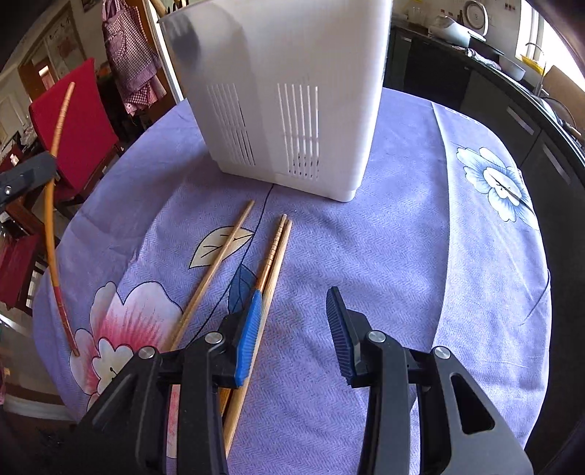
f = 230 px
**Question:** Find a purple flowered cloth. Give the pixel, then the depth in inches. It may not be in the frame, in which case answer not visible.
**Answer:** [421, 255], 5.8 in

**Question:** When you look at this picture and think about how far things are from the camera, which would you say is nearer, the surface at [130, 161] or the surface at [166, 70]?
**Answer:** The surface at [130, 161]

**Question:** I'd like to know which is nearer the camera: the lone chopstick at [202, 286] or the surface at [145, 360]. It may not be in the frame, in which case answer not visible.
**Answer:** The surface at [145, 360]

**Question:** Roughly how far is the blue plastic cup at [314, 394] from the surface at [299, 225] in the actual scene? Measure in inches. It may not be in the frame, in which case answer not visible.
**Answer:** not visible

